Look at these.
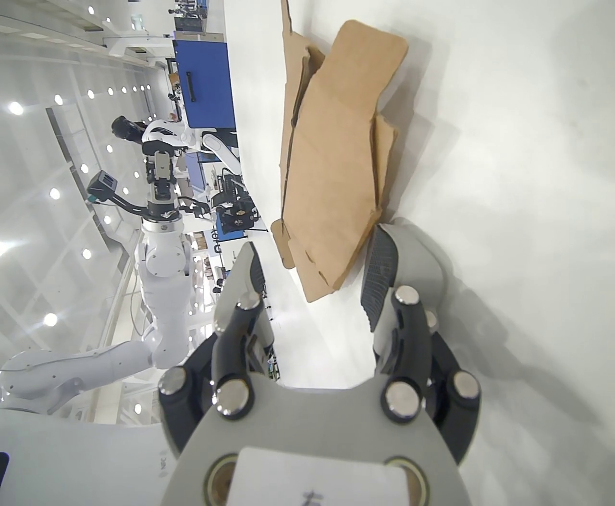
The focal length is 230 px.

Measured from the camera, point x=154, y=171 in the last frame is 15.9 inches away.
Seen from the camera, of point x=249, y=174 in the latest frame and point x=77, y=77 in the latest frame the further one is point x=77, y=77 in the latest frame.
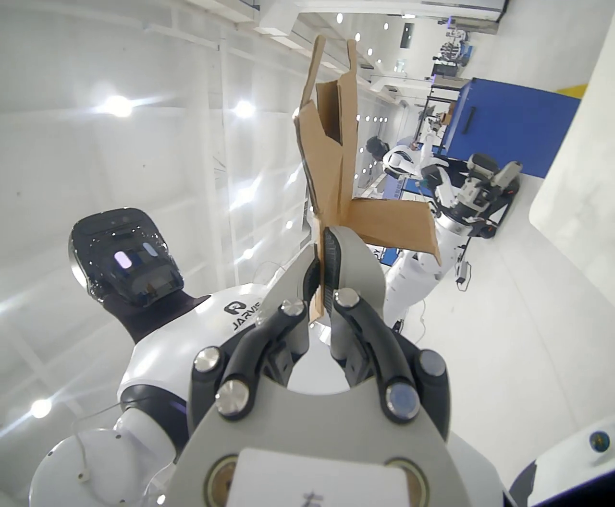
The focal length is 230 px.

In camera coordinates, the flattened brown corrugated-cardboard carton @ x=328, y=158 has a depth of 4.7 inches.
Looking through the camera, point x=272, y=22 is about 154.7 inches away.
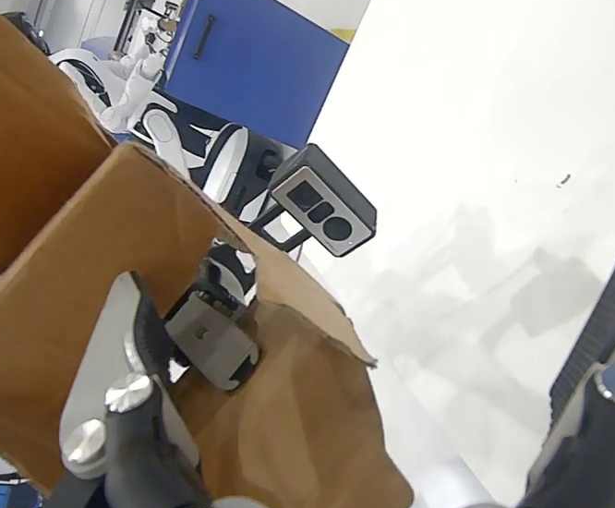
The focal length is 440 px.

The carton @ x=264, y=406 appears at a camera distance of 6.1 inches.
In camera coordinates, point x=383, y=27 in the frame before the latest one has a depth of 247.7 inches.
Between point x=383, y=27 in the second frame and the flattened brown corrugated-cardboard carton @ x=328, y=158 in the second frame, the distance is 349.2 inches.
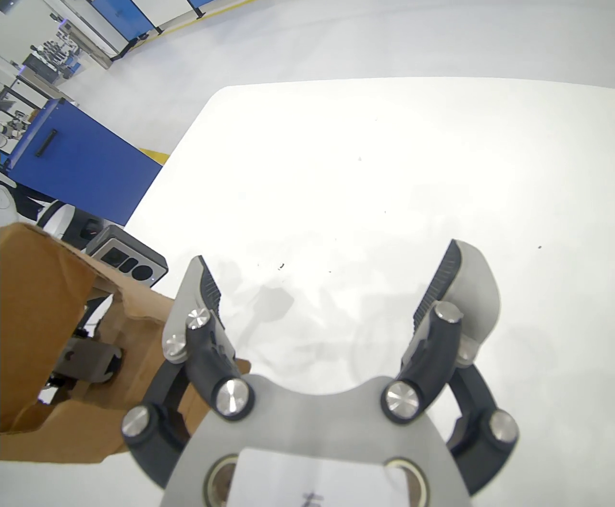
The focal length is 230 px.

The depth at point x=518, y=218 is 10.2 inches.
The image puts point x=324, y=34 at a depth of 70.8 inches.
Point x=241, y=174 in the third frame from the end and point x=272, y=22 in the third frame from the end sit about 109.3 inches from each other.
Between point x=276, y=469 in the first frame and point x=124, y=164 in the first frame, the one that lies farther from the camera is point x=124, y=164 in the first frame.
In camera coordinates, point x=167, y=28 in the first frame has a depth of 181.4 inches.
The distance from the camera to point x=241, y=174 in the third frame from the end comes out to 192.3 inches.
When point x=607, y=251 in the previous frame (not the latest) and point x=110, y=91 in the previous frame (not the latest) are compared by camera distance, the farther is point x=110, y=91 in the previous frame (not the latest).
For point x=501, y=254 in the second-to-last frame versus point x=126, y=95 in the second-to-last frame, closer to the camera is point x=501, y=254 in the second-to-last frame.
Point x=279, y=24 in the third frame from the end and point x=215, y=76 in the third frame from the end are 59.4 inches apart.
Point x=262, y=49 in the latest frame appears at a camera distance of 81.9 inches.
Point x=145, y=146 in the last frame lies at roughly 88.5 inches from the camera.
